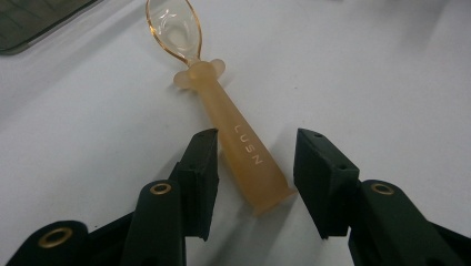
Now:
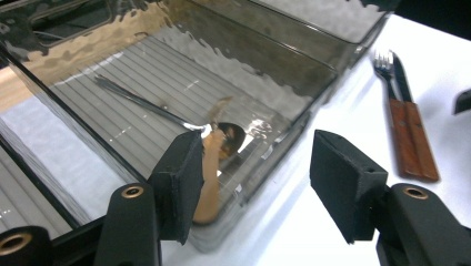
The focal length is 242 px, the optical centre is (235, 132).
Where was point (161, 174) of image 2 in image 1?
on the gripper
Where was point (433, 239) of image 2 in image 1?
on the gripper
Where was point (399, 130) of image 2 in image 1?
out of view
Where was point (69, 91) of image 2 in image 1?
out of view
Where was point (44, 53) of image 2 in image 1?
out of view
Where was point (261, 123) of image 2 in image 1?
out of view
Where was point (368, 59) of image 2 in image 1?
out of view
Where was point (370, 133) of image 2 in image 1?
out of view
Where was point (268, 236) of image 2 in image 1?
[100, 46]
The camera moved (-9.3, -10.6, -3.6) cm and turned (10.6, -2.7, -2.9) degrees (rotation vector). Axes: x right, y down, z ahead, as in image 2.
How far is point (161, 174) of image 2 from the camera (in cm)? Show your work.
Same point in image 1: it moves with the camera, so can't triangulate
Depth by eye ≈ 6.9 cm
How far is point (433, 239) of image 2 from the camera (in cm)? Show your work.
Same point in image 1: it moves with the camera, so can't triangulate
Depth by eye ≈ 5.2 cm
